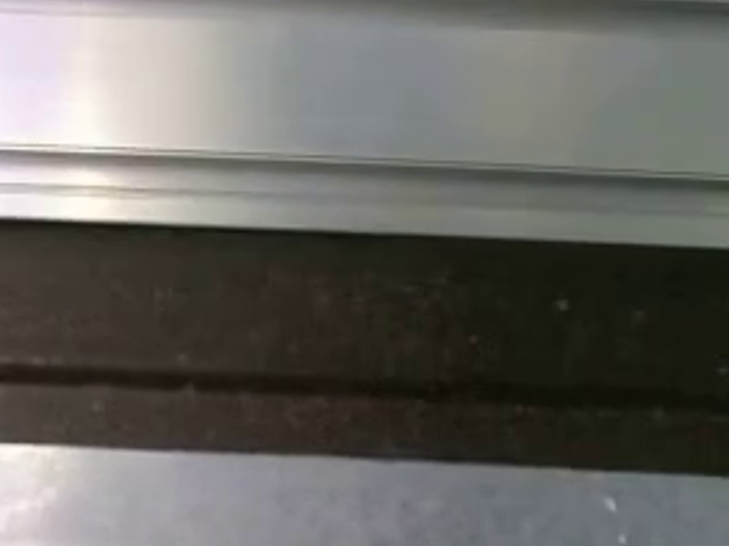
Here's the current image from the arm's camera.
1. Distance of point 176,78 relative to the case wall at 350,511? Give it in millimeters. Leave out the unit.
208
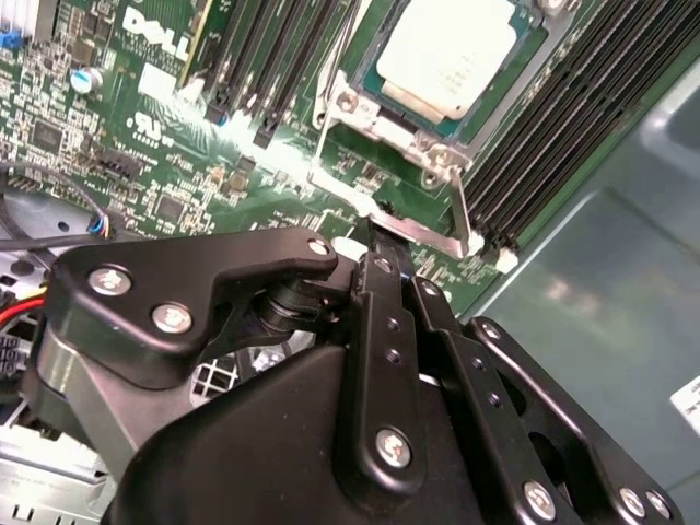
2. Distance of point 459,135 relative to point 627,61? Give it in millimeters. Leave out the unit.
70
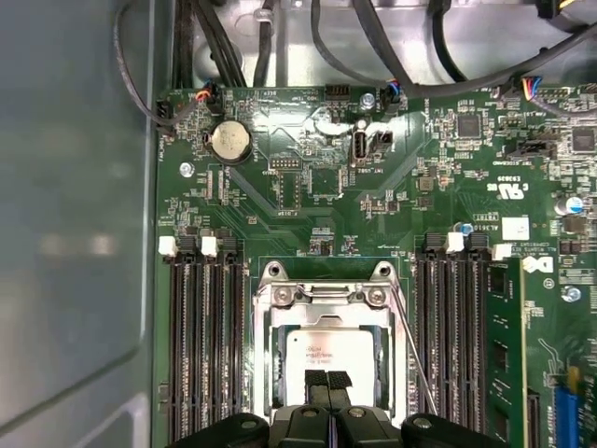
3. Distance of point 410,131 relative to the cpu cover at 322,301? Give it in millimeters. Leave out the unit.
98
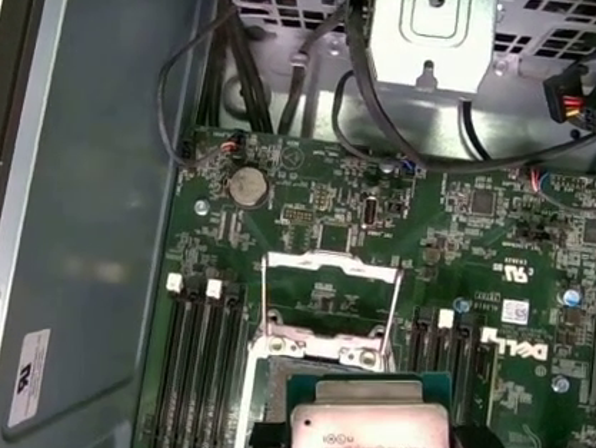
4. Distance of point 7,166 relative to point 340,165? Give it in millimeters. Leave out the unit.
176
